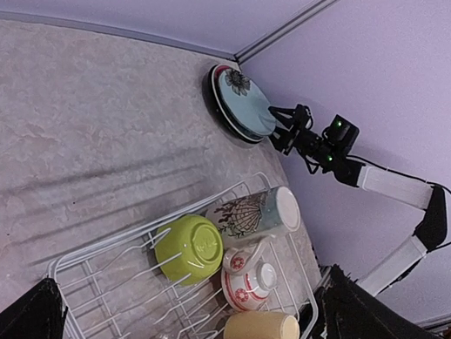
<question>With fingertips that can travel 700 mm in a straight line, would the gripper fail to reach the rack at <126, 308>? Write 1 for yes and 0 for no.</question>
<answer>0</answer>
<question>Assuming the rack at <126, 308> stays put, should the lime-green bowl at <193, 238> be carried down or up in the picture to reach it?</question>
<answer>down</answer>
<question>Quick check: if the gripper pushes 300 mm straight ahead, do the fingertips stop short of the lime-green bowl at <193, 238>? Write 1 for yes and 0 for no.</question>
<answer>0</answer>
